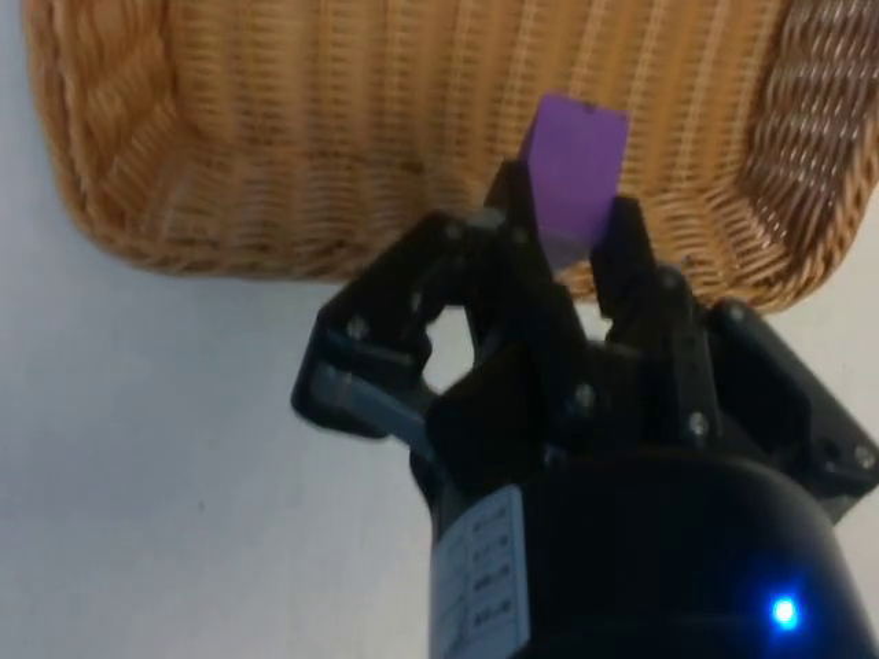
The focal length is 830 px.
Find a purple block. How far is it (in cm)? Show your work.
Pixel: (581, 175)
Endpoints: (530, 174), (613, 198)
Size in the image = √((613 − 530)² + (198 − 174)²) = 86 px
Real size ≈ 2.3 cm
Depth = focal length × real size / size in the image = 830 × 2.3 / 86 = 22.2 cm
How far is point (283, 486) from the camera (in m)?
0.427
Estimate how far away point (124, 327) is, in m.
0.375
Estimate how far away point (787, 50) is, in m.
0.328
